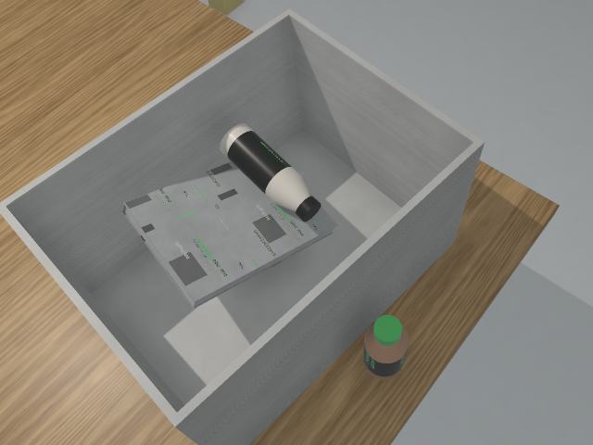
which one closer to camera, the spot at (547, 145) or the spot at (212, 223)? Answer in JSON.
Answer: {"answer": "spot at (212, 223)"}
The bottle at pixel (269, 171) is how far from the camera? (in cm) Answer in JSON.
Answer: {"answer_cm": 69.1}
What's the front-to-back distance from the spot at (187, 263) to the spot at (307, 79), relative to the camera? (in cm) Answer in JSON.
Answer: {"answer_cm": 14.5}
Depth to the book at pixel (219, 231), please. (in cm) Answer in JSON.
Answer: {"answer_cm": 67.2}
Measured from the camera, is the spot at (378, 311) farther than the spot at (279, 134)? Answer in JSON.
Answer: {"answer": false}
